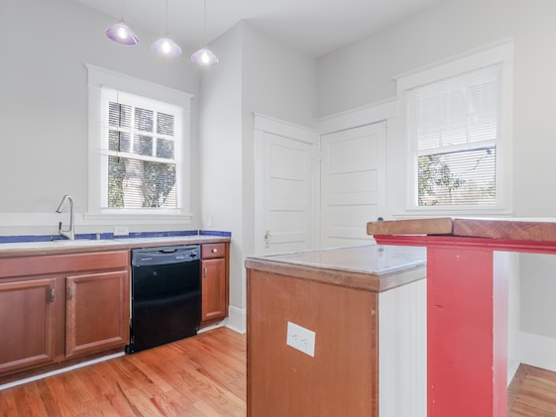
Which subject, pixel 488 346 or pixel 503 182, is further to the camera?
pixel 503 182

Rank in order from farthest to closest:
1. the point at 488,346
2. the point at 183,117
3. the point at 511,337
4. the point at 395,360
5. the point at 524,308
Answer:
the point at 183,117, the point at 524,308, the point at 511,337, the point at 395,360, the point at 488,346

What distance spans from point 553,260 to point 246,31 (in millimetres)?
3472

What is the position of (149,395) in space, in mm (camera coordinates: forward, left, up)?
(2024, 833, -1209)

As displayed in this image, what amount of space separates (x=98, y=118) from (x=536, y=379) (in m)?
4.27

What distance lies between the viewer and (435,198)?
3103 millimetres

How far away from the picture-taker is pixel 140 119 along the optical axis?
11.2 ft

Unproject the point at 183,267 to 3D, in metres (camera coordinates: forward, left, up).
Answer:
(2.95, 0.89, -0.56)

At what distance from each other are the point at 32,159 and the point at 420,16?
12.8ft

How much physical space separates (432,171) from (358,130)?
99 cm

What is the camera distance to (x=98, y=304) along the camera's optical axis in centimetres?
244

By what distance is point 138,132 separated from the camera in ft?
11.1

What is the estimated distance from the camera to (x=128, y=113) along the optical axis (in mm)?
3326

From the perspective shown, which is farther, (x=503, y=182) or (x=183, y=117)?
(x=183, y=117)

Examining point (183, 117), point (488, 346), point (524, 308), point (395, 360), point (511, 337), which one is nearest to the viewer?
point (488, 346)

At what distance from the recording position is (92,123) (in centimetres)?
306

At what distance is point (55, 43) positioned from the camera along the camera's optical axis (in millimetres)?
2855

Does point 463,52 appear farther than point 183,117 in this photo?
No

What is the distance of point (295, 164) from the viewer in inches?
152

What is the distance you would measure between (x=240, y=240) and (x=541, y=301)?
2.62 meters

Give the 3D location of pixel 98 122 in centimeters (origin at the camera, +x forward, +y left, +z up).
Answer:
(310, 178, 86)

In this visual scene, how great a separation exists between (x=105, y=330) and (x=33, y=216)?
1.20 m

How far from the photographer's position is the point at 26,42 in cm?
271
